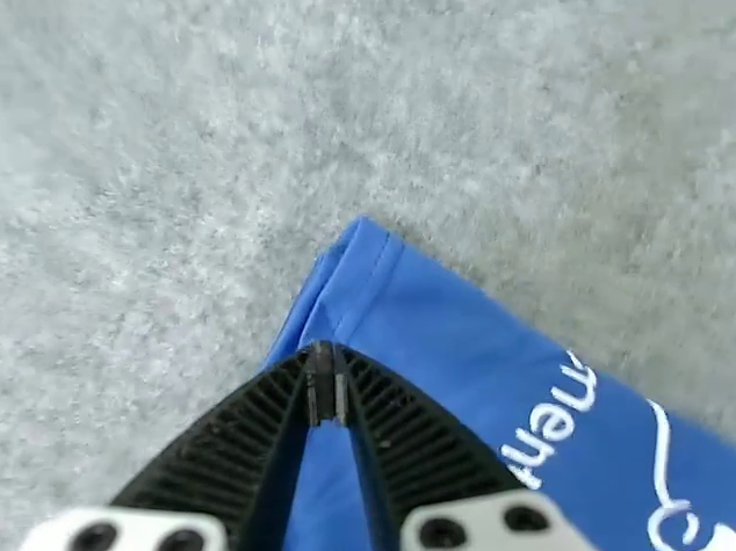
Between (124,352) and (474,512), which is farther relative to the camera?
(124,352)

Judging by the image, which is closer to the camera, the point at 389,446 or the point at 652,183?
the point at 389,446

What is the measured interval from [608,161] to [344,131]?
0.269 feet

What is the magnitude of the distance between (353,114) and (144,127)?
0.203 ft

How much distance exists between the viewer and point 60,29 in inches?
5.91

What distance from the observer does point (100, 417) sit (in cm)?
16.7

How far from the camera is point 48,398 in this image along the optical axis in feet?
0.542

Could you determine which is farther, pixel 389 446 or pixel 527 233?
pixel 527 233

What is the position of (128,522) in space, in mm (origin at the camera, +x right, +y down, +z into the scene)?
(-33, 34, 73)

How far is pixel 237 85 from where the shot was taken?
15.3 centimetres

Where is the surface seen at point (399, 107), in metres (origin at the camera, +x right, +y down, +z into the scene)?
(0.009, -0.050, 0.158)

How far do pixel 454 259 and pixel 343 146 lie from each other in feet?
0.161

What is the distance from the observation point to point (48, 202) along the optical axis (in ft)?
0.515

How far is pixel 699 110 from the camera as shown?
0.541 feet

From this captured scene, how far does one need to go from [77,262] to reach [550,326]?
149 millimetres

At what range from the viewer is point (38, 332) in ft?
0.532

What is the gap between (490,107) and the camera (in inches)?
6.29
